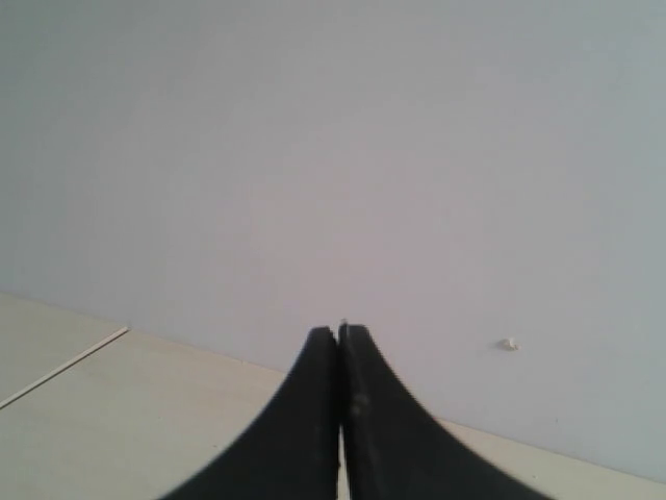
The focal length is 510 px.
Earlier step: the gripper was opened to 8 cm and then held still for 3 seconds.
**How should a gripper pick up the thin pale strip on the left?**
Gently, gripping across its narrow width

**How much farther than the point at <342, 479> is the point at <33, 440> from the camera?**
~41.2 cm

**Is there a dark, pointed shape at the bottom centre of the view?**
Yes, there is.

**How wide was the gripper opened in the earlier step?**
8 cm

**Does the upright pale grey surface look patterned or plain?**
Plain, with no clear pattern

